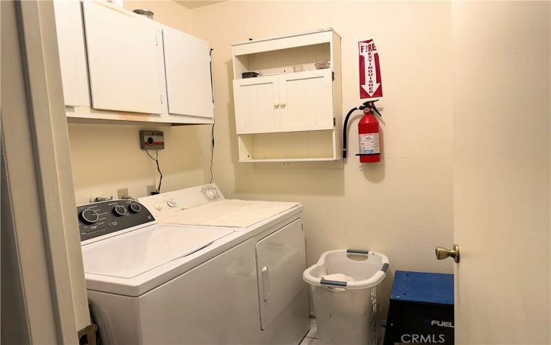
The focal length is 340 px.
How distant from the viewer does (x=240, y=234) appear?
5.29 ft

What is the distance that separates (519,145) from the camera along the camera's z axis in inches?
22.8

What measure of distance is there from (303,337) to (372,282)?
0.74 metres

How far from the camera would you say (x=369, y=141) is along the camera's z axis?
7.23 feet

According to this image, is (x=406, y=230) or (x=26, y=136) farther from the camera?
(x=406, y=230)

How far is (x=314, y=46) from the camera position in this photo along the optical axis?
8.00ft

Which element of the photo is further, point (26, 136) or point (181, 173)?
point (181, 173)

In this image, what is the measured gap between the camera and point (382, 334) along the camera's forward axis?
236 cm

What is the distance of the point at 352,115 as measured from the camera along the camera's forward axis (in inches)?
93.7

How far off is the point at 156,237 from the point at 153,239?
1.3 inches

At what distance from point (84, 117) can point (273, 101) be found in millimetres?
1202

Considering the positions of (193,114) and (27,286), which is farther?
(193,114)

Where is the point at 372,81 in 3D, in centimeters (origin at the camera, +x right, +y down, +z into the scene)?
(65, -61, 229)

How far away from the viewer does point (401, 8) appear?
7.21ft

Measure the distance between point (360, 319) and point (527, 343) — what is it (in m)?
1.57

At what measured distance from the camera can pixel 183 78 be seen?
213 centimetres

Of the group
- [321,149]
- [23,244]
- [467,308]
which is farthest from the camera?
[321,149]

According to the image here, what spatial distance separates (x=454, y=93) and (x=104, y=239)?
1.55m

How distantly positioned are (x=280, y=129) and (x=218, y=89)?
77 cm

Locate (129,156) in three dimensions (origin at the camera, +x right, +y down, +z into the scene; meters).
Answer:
(-0.94, -0.10, 2.21)

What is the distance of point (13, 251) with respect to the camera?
0.46 metres

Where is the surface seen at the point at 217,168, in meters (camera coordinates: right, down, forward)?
(-0.49, -0.04, 2.88)

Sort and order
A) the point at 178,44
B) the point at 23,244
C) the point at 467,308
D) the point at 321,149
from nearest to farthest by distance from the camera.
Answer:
the point at 23,244 < the point at 467,308 < the point at 178,44 < the point at 321,149
